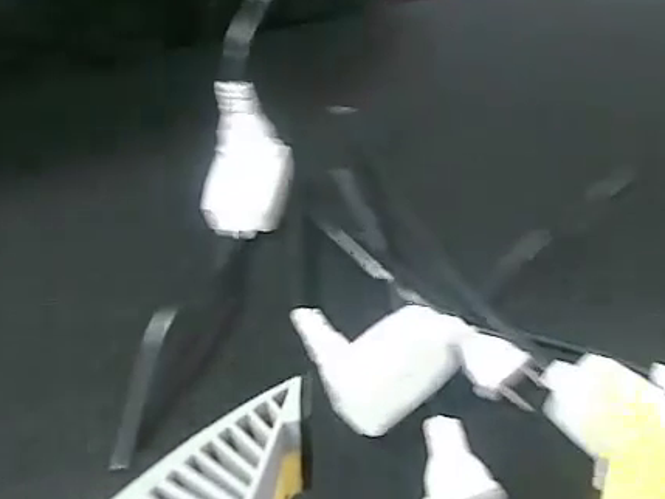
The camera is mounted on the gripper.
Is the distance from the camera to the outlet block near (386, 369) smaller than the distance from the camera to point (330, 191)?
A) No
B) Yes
B) Yes
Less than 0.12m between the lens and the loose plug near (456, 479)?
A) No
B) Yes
A) No
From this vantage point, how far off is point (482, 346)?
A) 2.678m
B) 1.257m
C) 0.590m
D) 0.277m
D) 0.277m
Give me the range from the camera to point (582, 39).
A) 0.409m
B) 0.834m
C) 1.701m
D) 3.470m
A) 0.409m
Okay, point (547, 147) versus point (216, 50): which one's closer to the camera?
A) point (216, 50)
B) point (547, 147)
B) point (547, 147)
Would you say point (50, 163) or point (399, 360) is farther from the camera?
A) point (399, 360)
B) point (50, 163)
B) point (50, 163)
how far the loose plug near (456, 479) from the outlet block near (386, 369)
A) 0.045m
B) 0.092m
A) 0.045m
